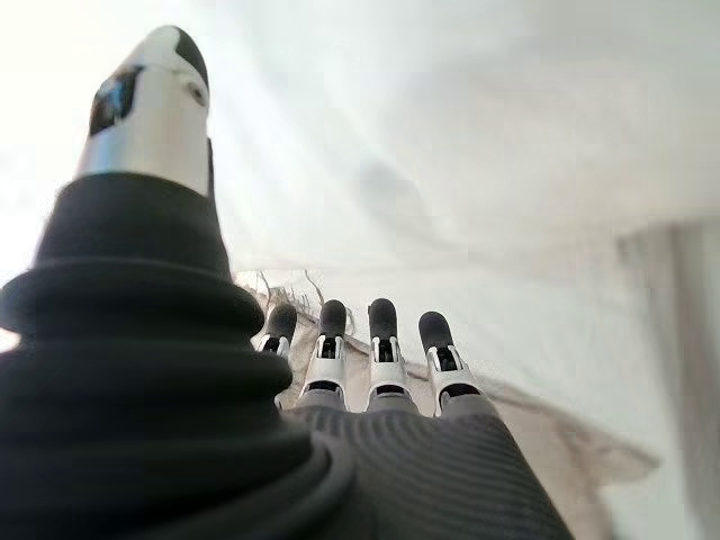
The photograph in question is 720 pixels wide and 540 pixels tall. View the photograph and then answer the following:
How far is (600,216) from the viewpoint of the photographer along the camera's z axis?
0.27 metres

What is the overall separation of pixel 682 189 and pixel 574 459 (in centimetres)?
28.8

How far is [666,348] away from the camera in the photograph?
29.5cm

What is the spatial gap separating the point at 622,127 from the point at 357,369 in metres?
0.56

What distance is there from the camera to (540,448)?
0.39 m

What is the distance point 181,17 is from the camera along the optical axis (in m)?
0.40

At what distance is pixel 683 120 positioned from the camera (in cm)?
28.4

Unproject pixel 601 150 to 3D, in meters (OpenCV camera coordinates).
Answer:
(0.195, -0.071, 0.266)

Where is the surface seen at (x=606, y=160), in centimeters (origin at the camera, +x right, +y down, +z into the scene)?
(20.1, -6.4, 26.8)

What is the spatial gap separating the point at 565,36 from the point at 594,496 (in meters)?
0.45

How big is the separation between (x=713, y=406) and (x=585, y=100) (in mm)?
308

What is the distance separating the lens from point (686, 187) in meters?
0.29

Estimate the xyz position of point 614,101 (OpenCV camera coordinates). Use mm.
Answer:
(203, -106, 263)

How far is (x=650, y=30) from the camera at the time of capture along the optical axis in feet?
0.88

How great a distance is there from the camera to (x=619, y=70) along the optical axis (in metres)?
0.26

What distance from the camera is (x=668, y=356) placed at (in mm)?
296
